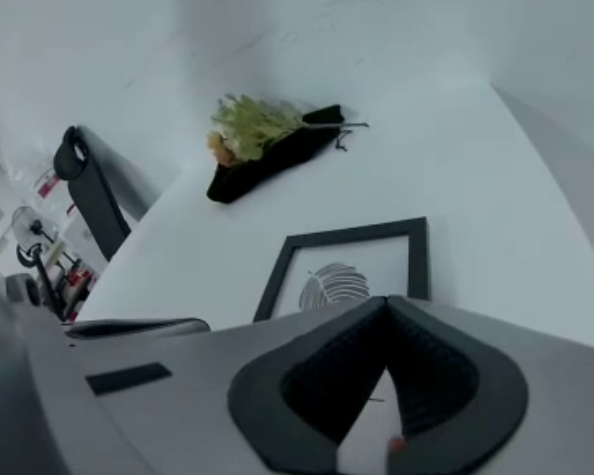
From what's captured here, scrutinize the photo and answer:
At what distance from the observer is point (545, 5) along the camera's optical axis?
0.133m

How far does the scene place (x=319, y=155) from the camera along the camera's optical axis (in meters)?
0.411

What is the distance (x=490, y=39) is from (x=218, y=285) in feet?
1.822

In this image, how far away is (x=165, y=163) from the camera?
85.6 cm

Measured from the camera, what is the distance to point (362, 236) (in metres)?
0.232

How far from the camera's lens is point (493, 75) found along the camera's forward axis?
26.8 centimetres

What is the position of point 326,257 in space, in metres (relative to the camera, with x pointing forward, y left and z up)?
(0.249, -0.028, -0.020)

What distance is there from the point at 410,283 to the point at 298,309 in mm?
104

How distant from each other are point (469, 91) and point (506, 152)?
7.54 inches

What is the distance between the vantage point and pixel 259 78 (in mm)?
469

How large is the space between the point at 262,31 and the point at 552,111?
59.7 centimetres

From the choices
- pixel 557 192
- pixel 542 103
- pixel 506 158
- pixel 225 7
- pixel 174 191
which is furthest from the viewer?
pixel 174 191

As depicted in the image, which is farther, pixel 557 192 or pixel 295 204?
pixel 295 204

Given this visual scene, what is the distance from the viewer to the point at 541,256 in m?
0.130

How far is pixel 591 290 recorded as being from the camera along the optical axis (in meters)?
0.094

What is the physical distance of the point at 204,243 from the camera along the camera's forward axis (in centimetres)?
43.3

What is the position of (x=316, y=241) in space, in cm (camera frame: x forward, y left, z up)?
(26.3, -2.0, -0.4)

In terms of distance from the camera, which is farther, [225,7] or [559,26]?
[225,7]

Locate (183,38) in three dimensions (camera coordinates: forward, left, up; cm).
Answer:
(45.6, 29.3, 41.3)

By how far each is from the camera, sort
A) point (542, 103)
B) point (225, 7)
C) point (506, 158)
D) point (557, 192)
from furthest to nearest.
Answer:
point (225, 7) > point (542, 103) > point (506, 158) > point (557, 192)

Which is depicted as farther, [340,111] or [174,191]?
[174,191]

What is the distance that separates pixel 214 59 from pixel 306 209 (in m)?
0.421

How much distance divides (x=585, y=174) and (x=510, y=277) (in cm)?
54.2
